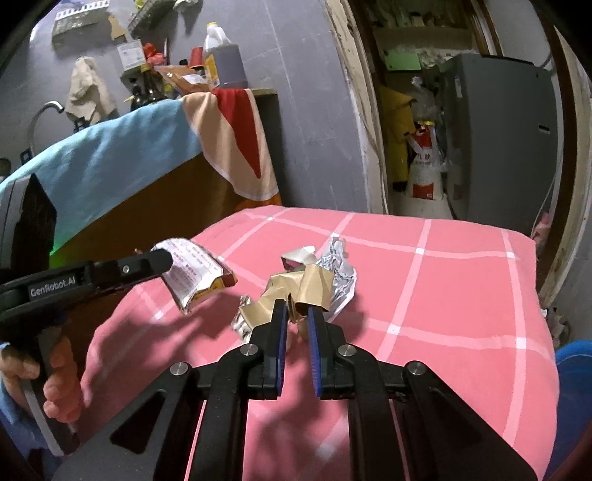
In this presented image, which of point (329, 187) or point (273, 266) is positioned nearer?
point (273, 266)

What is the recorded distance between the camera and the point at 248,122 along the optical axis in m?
0.449

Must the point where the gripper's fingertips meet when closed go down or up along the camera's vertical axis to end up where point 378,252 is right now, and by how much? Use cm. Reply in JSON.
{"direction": "up", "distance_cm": 3.1}

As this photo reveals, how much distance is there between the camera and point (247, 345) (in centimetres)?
8.1

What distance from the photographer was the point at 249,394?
65mm

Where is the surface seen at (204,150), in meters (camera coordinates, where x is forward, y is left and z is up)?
(0.376, 0.166, 0.180)

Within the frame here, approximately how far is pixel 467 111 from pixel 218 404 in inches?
39.64

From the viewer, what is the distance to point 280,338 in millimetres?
86

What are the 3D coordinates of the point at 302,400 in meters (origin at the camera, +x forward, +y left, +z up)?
(0.123, -0.006, -0.099)

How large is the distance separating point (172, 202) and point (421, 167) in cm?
139.6

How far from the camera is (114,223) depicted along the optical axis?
0.252 meters

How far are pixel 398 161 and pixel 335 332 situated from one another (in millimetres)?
1512

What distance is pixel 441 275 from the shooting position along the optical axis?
179 mm

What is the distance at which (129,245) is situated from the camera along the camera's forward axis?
28.0 centimetres

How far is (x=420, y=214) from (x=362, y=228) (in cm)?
111.5

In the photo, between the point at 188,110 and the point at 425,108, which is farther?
the point at 425,108

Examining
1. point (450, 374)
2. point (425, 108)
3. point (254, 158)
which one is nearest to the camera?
point (450, 374)

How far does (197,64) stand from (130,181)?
0.549 metres

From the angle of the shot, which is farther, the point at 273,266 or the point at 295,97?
the point at 295,97

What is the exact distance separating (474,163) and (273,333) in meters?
0.965

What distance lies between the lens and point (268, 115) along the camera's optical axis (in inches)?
23.12

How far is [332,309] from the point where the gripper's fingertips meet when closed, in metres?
0.026

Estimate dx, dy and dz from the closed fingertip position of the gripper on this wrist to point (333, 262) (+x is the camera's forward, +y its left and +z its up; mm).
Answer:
(20, -25, 26)

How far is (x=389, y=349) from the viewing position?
5.55 inches

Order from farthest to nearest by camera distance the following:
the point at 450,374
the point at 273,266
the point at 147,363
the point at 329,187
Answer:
the point at 329,187
the point at 273,266
the point at 147,363
the point at 450,374

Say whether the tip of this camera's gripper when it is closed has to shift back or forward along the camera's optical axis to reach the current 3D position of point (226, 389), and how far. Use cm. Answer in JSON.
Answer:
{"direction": "back", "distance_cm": 7.1}

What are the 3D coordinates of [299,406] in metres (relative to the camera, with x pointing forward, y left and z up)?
(0.119, -0.004, -0.102)
